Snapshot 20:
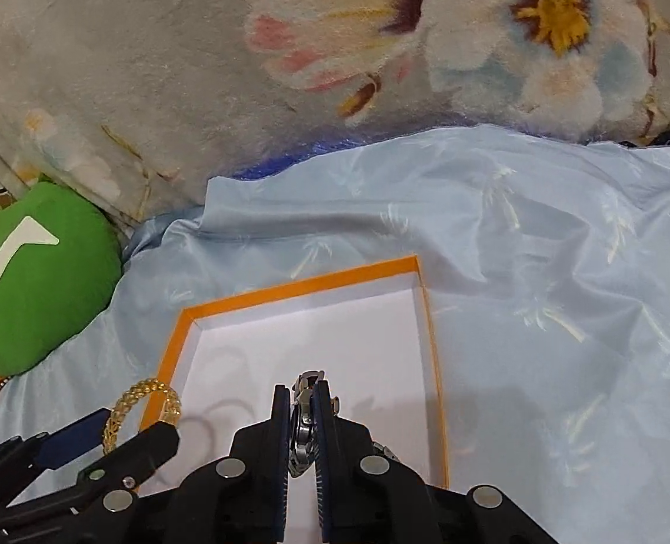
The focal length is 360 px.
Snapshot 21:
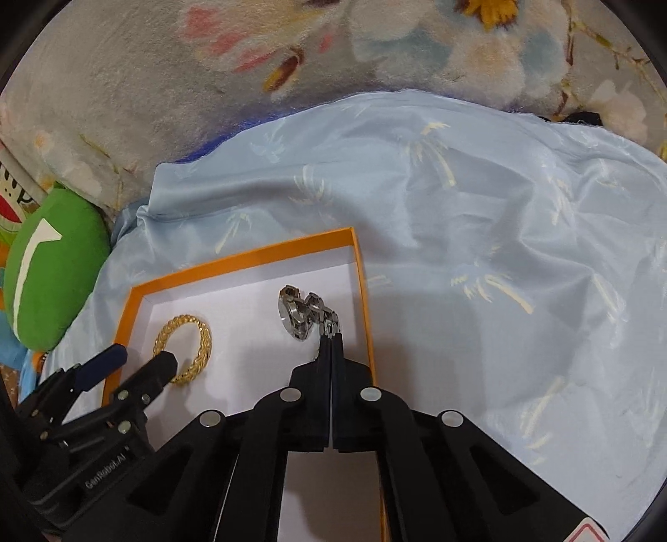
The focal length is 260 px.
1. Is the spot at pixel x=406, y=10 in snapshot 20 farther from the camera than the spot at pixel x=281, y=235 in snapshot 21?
Yep
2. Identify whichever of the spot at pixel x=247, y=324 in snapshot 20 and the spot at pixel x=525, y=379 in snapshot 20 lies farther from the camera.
The spot at pixel x=247, y=324 in snapshot 20
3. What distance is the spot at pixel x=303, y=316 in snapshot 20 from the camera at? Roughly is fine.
29 cm
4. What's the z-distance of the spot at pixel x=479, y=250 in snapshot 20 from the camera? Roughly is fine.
25 cm
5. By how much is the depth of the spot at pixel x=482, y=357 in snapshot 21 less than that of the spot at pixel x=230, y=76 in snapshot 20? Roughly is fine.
19 cm
